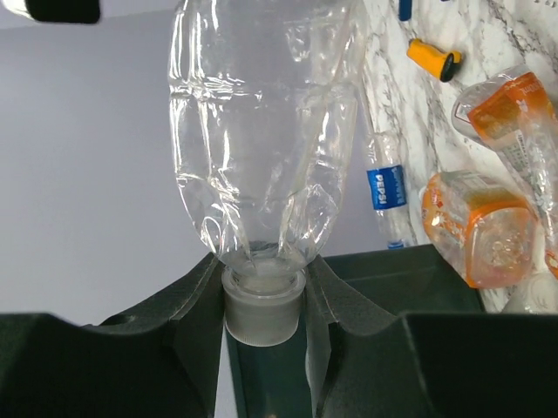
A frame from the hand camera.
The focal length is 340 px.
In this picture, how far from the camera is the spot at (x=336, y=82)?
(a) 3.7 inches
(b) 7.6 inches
a
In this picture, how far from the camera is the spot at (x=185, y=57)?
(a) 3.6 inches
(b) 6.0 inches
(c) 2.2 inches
a
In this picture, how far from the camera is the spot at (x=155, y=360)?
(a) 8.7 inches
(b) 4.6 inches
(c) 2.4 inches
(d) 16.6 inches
c
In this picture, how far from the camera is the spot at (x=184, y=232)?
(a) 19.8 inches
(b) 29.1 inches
b
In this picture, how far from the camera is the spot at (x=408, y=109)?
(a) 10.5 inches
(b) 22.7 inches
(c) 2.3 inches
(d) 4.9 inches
b
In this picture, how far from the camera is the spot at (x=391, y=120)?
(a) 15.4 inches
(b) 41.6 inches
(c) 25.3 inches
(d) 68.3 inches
c
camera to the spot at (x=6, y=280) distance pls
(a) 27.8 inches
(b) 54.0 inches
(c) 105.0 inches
a
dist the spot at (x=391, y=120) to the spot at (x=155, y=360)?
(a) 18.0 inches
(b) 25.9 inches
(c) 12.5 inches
b
